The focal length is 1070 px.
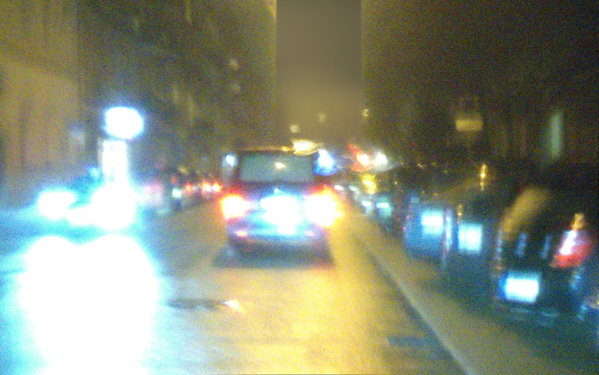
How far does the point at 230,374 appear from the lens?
8514mm

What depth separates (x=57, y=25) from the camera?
3622 centimetres

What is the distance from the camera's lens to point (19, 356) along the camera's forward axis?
352 inches

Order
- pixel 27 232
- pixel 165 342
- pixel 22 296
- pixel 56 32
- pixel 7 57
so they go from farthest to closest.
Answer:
pixel 56 32 > pixel 7 57 > pixel 27 232 > pixel 22 296 > pixel 165 342

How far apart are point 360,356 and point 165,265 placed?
29.2 feet

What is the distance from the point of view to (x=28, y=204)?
31.1 m

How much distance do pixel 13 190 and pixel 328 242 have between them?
1433cm

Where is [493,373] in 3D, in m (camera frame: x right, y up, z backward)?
(1.57, -1.51, -8.55)

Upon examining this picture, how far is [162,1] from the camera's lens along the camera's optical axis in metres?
55.1

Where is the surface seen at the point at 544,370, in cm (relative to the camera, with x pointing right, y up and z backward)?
(199, -150, -864)

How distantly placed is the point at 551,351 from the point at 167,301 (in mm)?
5322

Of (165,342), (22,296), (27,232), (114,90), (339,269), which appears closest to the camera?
(165,342)

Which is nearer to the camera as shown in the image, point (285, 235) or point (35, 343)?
point (35, 343)

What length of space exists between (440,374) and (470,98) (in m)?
26.3

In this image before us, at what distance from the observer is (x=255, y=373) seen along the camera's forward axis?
8497mm

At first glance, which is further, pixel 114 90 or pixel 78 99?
pixel 114 90

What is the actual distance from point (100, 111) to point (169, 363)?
3348 centimetres

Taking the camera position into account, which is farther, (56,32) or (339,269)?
(56,32)

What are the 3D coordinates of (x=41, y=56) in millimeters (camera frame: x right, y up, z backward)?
(-7935, 3924, -33113)

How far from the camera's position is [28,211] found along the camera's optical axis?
102 ft

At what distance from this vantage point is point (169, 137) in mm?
61674

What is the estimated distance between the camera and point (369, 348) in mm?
9934

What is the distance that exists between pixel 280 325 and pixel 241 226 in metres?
8.29
